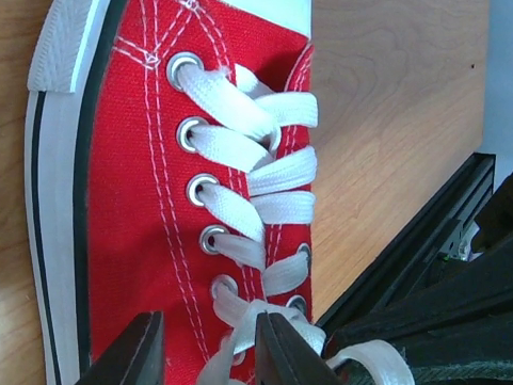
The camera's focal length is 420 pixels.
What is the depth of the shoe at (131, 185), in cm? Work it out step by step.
Actual size: about 8.2 cm
Endpoints: (25, 189), (313, 179)
Size in pixels = sqrt((313 - 25)^2 + (189 - 179)^2) = 288 px
Distance from the camera = focal length * actual size / size in pixels = 420 * 8.2 / 288 = 12.0 cm
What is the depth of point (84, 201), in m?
0.10
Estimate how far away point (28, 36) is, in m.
0.11
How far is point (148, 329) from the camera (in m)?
0.08
